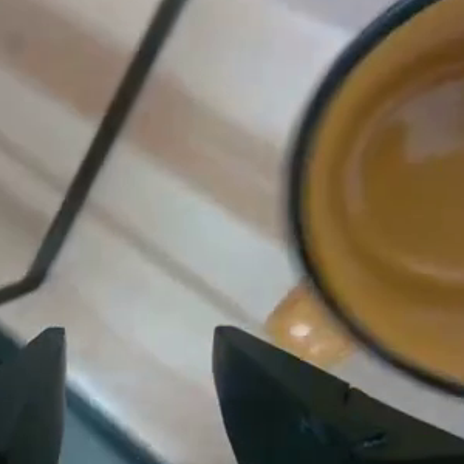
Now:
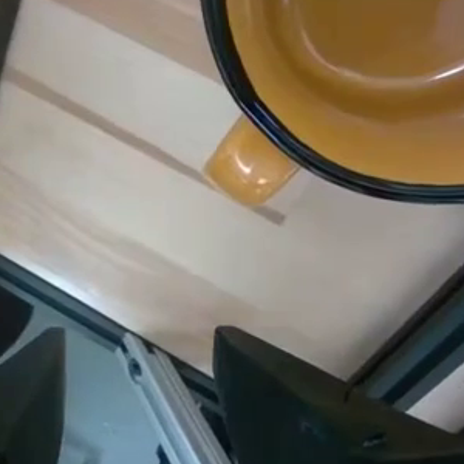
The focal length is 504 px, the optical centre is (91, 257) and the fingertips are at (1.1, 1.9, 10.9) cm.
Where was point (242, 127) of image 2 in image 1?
[302, 297]
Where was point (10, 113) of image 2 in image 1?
[80, 238]
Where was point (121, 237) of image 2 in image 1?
[168, 366]
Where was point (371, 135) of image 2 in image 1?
[424, 327]
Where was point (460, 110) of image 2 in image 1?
out of view
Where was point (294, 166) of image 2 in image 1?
[351, 344]
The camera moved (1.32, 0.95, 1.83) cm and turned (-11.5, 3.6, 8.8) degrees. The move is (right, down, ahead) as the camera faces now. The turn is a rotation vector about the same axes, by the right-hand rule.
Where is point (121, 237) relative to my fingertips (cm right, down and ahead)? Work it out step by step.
Match in image 1: (168, 366)
Lens distortion: small
Without the rotation = (168, 366) rotated by (11.5, -3.6, -8.8) degrees = (142, 253)
Disparity in x = 142 − 121 = 21 px
Pixels from centre = 142 − 91 = 51 px
Depth = (focal length × move right − pixels from centre × move ahead) / disparity = (504 × 1.32 − 51 × 1.83) / 21 = (665.28 − 93.33) / 21 = 571.95 / 21 = 27.2 cm
Right of the camera = (x − centre x) × depth / focal length = (121 − 91) × 27.2 / 504 = 1.6 cm
Down from the camera = (y − centre y) × depth / focal length = (237 − 257) × 27.2 / 504 = -1.1 cm
Offset = (right, down, depth) − fingertips = (1.6, -1.1, 27.2) − (1.1, 1.9, 10.9) = (0.5, -3.0, 16.3) cm
Would the fingertips close on that exact spot? no
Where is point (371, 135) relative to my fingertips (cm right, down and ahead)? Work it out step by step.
Match in image 1: (424, 327)
Lens distortion: small
Without the rotation = (424, 327) rotated by (11.5, -3.6, -8.8) degrees = (380, 177)
Disparity in y = 177 − 135 = 42 px
Pixels from centre = 177 − 257 = -80 px
Depth = (focal length × move down − pixels from centre × move ahead) / disparity = (504 × 0.95 − (-80) × 1.83) / 42 = (478.8 − (-146.4)) / 42 = 625.2 / 42 = 14.9 cm
Right of the camera ≈ 8.4 cm
Down from the camera ≈ -3.7 cm
Offset = (right, down, depth) − fingertips = (8.4, -3.7, 14.9) − (1.1, 1.9, 10.9) = (7.3, -5.6, 4.0) cm
Would the fingertips close on that exact spot? no
